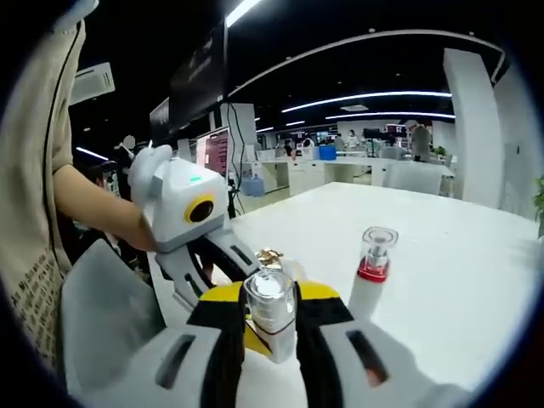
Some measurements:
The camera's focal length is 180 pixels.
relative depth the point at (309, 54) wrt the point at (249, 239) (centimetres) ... 164.8
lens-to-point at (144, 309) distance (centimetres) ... 23.7
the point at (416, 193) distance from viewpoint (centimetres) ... 76.2
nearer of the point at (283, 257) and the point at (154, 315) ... point at (154, 315)
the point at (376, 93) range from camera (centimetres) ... 327.5
